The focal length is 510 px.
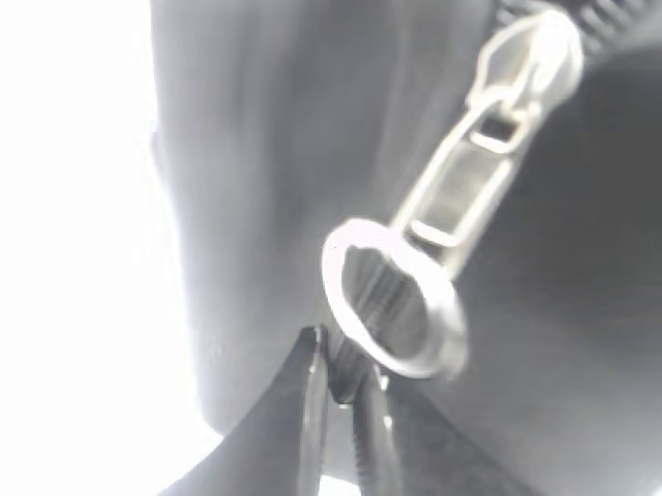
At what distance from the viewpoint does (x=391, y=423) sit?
0.259 feet

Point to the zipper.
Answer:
(455, 195)

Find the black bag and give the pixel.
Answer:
[310, 156]

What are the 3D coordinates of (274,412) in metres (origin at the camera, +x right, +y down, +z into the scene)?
(-0.010, 0.029, 0.082)

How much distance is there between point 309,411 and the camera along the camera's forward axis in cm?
8.3

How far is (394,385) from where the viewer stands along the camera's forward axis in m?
0.09

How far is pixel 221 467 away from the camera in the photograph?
0.218 feet

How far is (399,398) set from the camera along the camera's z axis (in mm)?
86

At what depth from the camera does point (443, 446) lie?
73mm

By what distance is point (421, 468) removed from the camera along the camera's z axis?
0.220 feet

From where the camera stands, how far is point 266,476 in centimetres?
6.4
